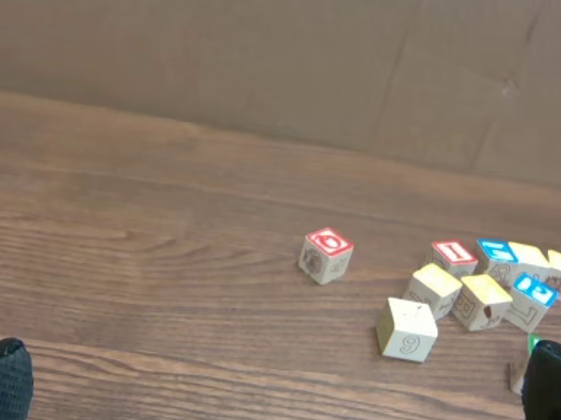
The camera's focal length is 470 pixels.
Input: Does the whitish block seen at 406,327 span less than 9 cm in width? Yes or no?
Output: yes
Input: Is the pale cube seen at 483,301 too wide to fit between gripper fingers that open to 2 cm? Yes or no?
Output: yes
Input: Identify the direction, left or right, in which the whitish block seen at 406,327 must move to be horizontally centred in the picture.
Output: left
Input: Where the whitish block seen at 406,327 currently is, that's where the plain whitish cube seen at 435,287 should go; what's the move in the camera's left/right, up/down and forward/back directions? Give it in cm.
Output: 3.5 cm left / 1.9 cm down / 4.3 cm back
Input: To move the pale cube seen at 483,301 onto the spot where the whitish block seen at 406,327 is, which way and how far in camera left/right, up/down and forward/back? Give it in cm.
Output: 7.0 cm left / 0.9 cm down / 4.0 cm back
